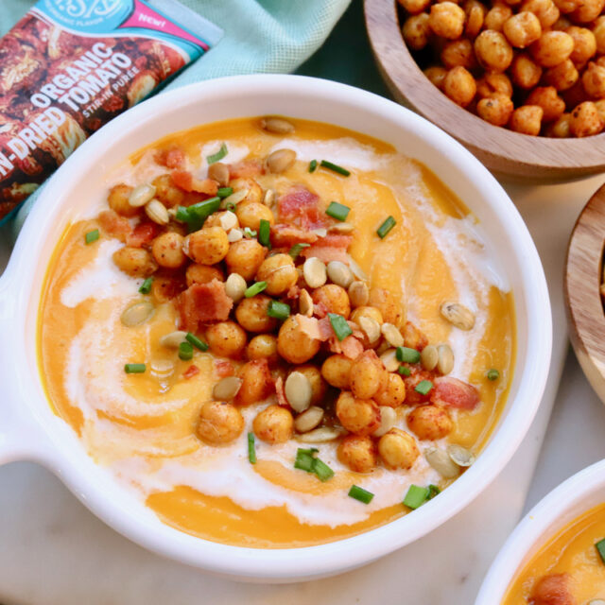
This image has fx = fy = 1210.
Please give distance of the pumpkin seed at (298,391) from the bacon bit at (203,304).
About 3.1 centimetres.

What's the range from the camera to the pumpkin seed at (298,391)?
About 28.5 centimetres.

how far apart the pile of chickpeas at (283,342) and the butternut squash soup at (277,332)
About 1.2 centimetres.

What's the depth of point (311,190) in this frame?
About 30.8 centimetres.

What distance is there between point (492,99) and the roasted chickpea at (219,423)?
About 11.9 centimetres.

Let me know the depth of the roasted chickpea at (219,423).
About 27.6 centimetres.

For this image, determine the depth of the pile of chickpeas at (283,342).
About 28.7 centimetres.

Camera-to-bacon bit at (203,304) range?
About 29.1 centimetres.

